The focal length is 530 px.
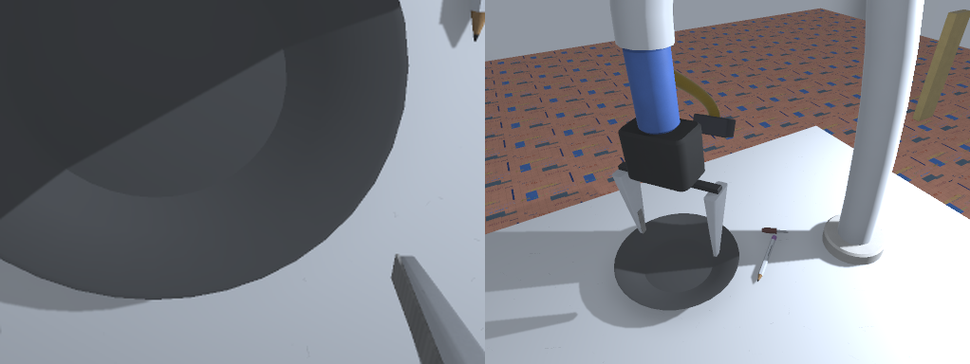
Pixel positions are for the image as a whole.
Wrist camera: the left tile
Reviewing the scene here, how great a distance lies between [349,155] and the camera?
0.190 metres

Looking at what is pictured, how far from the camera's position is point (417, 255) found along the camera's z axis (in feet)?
0.789

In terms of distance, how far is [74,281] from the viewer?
21.2cm

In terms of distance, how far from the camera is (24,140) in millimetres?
195

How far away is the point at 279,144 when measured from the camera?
199mm

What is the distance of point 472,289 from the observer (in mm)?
253

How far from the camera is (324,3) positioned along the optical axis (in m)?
0.164

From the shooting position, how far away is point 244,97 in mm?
190
